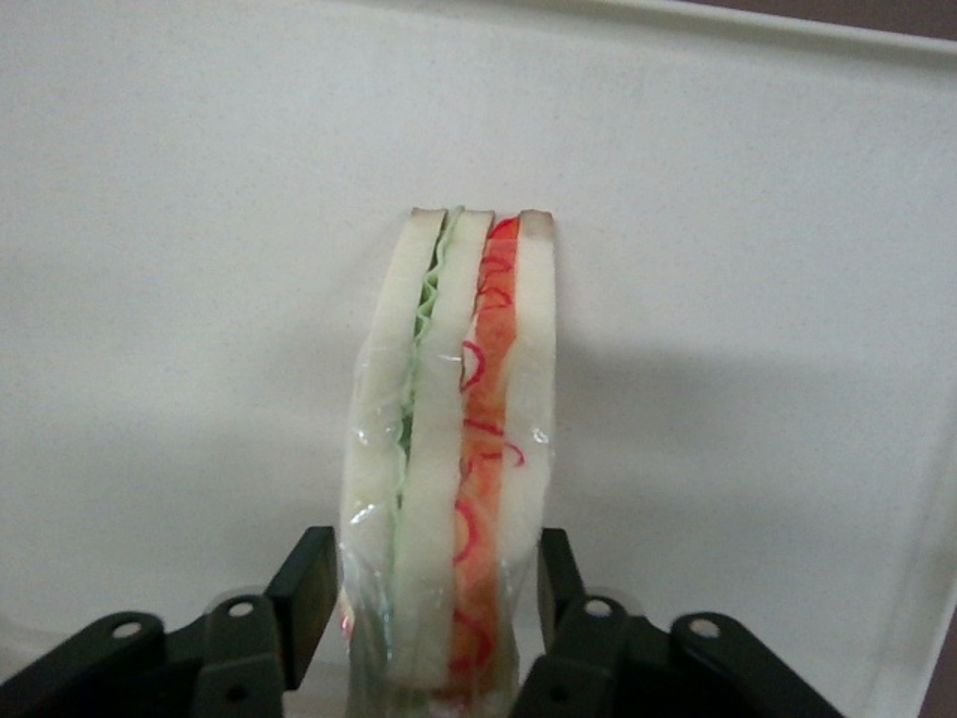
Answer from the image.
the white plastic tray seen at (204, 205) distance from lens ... 7.5 in
